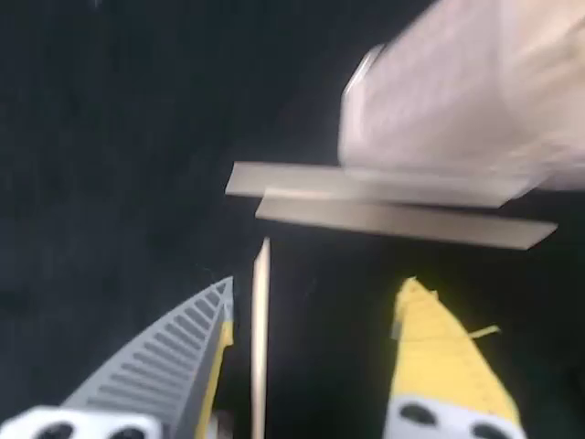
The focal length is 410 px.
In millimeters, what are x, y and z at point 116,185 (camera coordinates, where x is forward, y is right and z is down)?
(232, -93, -16)

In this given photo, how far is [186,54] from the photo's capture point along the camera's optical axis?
0.763 ft

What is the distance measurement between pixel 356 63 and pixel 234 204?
0.109 metres

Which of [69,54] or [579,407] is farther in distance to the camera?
[579,407]

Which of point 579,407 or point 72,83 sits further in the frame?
point 579,407

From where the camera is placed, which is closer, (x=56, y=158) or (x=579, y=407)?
(x=56, y=158)

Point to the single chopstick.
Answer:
(260, 338)

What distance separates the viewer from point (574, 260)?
0.886 ft

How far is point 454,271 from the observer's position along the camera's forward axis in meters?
0.261

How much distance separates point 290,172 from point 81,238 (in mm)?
123

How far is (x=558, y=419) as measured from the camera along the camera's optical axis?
28.6 cm

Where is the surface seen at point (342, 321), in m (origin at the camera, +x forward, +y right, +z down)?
(0.241, 0.035, 0.062)

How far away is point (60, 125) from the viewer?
0.227 metres

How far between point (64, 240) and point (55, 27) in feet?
0.378

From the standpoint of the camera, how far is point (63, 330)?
239 mm

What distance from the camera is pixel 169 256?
24.0cm

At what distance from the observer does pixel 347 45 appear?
24.3 cm

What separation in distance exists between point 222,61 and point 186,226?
9.5cm
